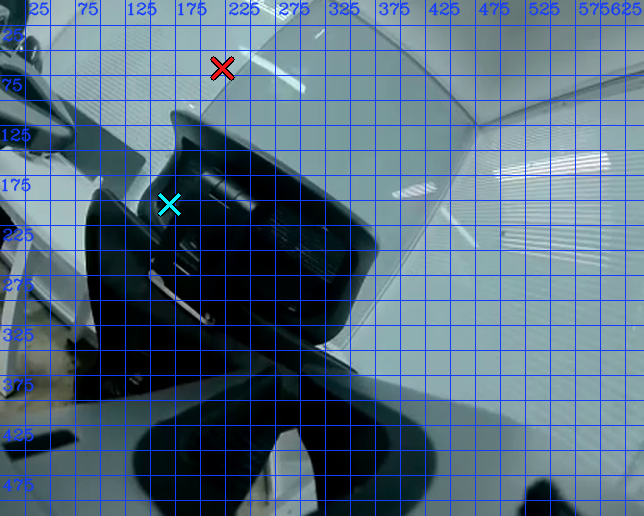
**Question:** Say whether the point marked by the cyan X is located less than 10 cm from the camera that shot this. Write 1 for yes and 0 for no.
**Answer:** 0

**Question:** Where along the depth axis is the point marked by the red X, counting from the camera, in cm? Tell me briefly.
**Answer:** 91.3 cm, roughly.

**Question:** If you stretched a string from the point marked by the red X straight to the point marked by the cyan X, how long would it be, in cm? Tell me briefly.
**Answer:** ~112.2 cm

